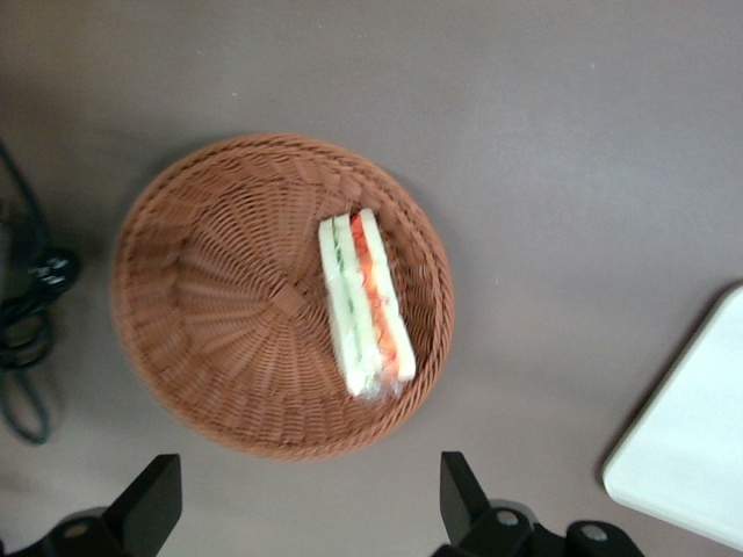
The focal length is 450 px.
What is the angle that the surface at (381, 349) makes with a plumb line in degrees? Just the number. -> 50
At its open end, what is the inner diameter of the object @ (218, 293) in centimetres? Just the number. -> 27.2
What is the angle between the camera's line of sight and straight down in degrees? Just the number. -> 16
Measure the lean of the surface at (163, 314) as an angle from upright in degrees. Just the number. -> 43
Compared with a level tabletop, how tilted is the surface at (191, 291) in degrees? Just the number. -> 3
